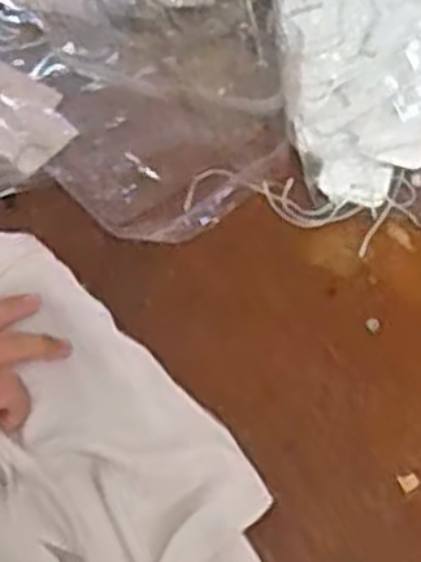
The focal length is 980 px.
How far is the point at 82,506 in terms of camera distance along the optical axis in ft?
1.940

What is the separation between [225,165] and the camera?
70.1cm

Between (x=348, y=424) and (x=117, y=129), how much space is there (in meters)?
0.263

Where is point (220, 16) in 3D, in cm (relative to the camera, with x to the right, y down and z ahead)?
(0.7, -20.6, 74.4)

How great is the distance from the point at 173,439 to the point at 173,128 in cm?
23.4

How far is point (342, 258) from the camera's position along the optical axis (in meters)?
0.687

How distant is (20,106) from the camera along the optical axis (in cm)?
71.3

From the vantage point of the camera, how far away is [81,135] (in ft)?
2.300

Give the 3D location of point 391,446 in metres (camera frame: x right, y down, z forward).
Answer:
(0.116, 0.104, 0.639)

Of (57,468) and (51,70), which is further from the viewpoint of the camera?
(51,70)

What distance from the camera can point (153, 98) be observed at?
723 mm

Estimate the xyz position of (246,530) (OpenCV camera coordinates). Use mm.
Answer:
(21, 144, 597)

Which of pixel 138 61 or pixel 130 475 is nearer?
pixel 130 475

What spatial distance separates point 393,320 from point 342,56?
0.643 ft

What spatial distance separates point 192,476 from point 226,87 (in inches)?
11.66

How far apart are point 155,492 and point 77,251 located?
167 millimetres

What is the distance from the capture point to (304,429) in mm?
643

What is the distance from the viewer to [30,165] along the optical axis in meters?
0.691

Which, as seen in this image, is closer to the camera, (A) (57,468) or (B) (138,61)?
(A) (57,468)

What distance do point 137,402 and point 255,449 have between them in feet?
0.281

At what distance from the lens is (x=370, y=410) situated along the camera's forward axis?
64.7cm
